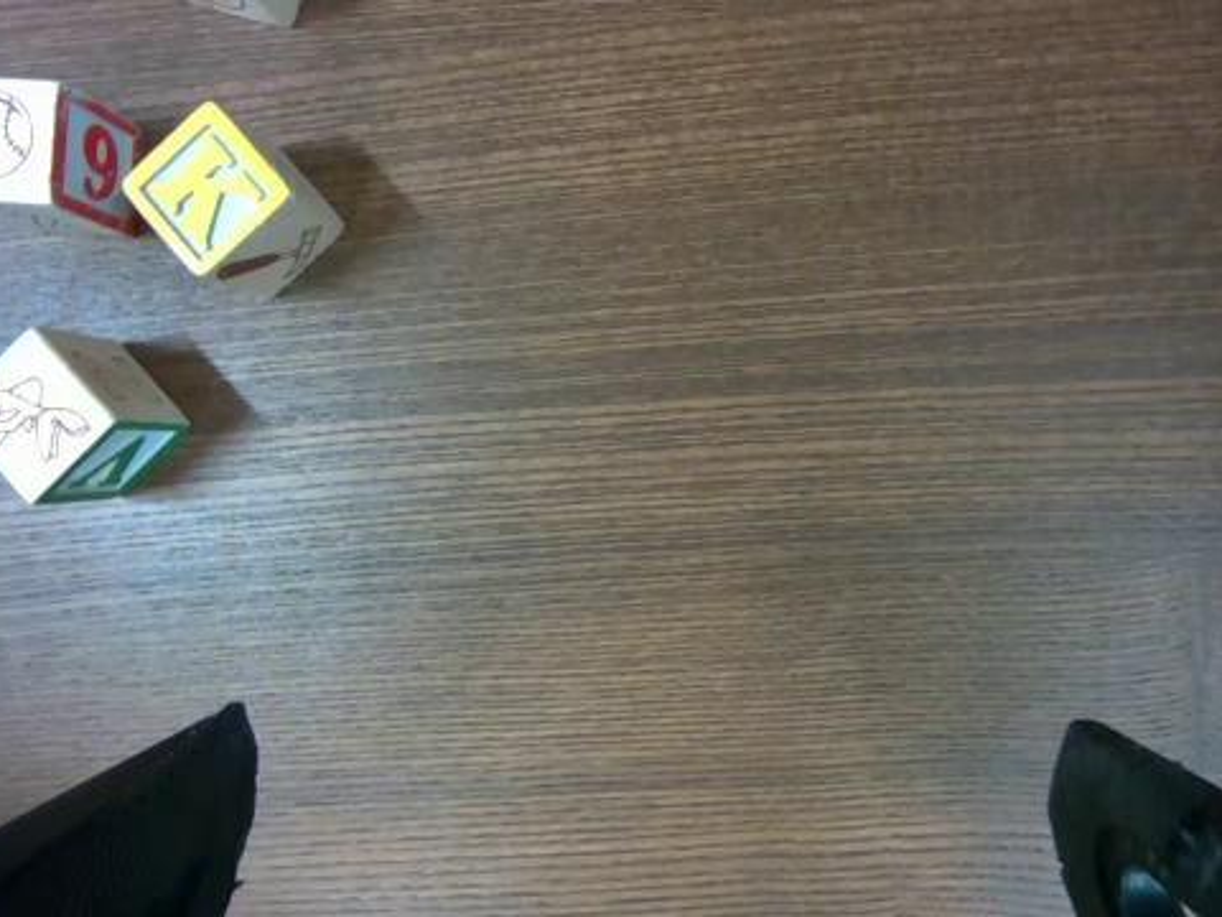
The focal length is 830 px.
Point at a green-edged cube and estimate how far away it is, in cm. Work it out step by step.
Position in the image: (70, 416)
Endpoints: (5, 350), (132, 485)
Size in pixels = √((132 − 5)² + (485 − 350)²) = 185 px
Real size ≈ 4.2 cm
Distance = focal length × real size ÷ size in pixels = 830 × 4.2 ÷ 185 = 18.8 cm
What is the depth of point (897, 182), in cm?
21.0
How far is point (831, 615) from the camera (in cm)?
21.0
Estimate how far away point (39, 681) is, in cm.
22.1
